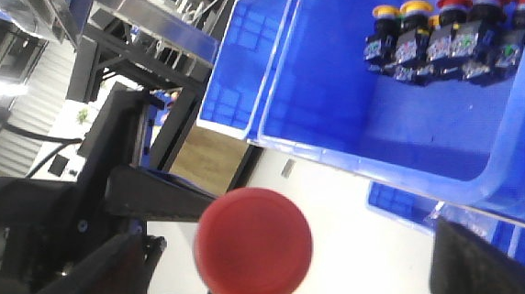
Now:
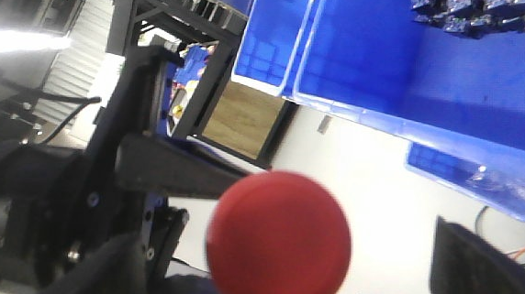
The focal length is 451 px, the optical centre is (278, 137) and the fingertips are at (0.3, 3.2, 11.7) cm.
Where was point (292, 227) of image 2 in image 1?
[262, 232]
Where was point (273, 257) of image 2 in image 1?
[248, 256]
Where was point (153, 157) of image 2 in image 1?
[140, 186]
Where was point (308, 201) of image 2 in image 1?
[278, 210]
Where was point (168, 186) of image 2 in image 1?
[153, 210]
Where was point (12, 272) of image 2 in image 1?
out of view
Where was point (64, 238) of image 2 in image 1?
[57, 260]
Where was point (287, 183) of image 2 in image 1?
[260, 197]
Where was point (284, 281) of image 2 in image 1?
[256, 274]
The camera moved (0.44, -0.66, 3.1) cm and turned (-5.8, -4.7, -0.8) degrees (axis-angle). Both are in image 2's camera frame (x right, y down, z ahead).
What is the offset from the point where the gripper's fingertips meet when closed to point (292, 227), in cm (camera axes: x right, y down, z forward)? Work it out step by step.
In image 1: (262, 232)
Lens distortion: small
Corrected for the turn = (262, 232) rotated by (5.8, 4.7, 0.8) degrees = (298, 185)
Shift in y = 185 - 227 = -42 px
Pixels from centre = 185 - 137 = 48 px
Depth = (focal length * move down - pixels from centre * move ahead) / shift = (451 * (-0.66) - 48 * 3.1) / (-42) = (-297.66 - 148.8) / (-42) = -446.46 / (-42) = 10.6 cm
Right of the camera = (x - centre x) * depth / focal length = (292 - 278) * 10.6 / 451 = 0.3 cm
Down from the camera = (y - centre y) * depth / focal length = (227 - 137) * 10.6 / 451 = 2.1 cm
From the fingertips = (right, down, depth) - fingertips = (0.3, 2.1, 10.6) - (0.3, 3.2, 11.7) = (0.0, -1.1, -1.1) cm
Between the fingers? maybe
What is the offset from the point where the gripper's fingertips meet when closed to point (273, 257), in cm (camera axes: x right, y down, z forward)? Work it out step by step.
In image 1: (248, 256)
Lens distortion: small
Corrected for the turn = (248, 256) rotated by (5.8, 4.7, 0.8) degrees = (284, 208)
Shift in y = 208 - 257 = -49 px
Pixels from centre = 208 - 137 = 71 px
Depth = (focal length * move down - pixels from centre * move ahead) / shift = (451 * (-0.66) - 71 * 3.1) / (-49) = (-297.66 - 220.1) / (-49) = -517.76 / (-49) = 10.6 cm
Right of the camera = (x - centre x) * depth / focal length = (273 - 278) * 10.6 / 451 = -0.1 cm
Down from the camera = (y - centre y) * depth / focal length = (257 - 137) * 10.6 / 451 = 2.8 cm
From the fingertips = (right, down, depth) - fingertips = (-0.1, 2.8, 10.6) - (0.3, 3.2, 11.7) = (-0.4, -0.4, -1.1) cm
Between the fingers? yes
